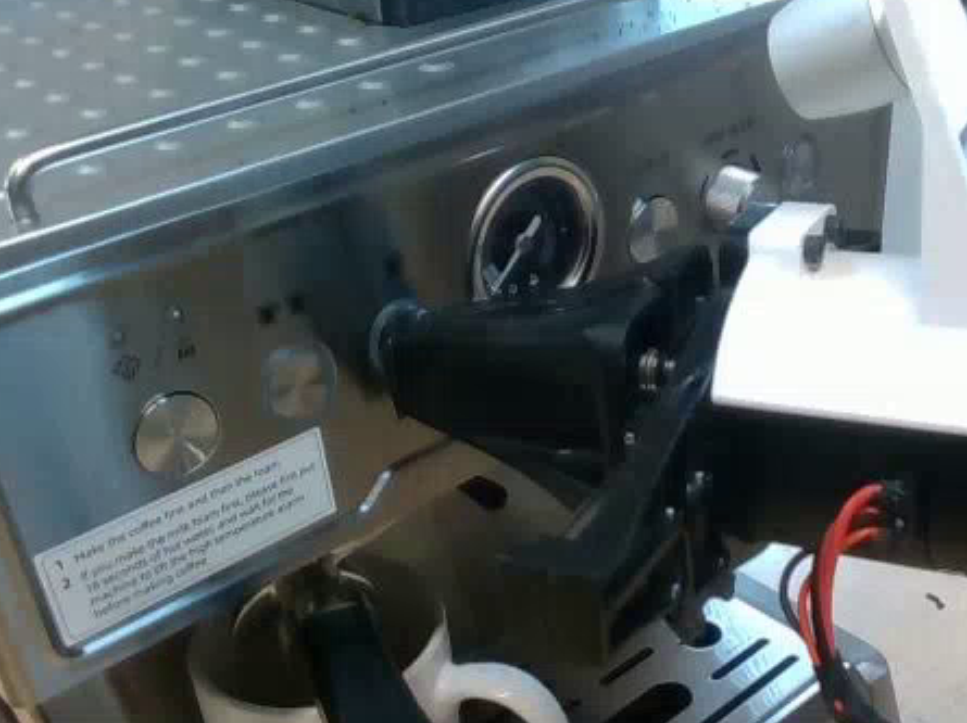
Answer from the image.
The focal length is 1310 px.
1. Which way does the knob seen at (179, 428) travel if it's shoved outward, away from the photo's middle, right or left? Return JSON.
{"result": "left"}
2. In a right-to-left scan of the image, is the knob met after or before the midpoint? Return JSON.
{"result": "after"}
